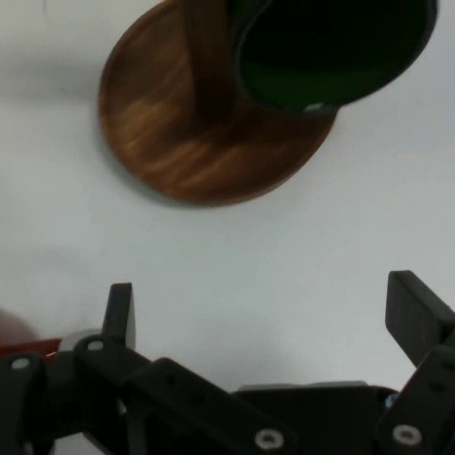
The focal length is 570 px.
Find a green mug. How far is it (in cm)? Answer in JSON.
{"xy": [310, 56], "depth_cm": 30.1}
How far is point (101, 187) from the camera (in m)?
0.35
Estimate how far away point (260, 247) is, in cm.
32.9
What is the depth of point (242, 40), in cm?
25.3
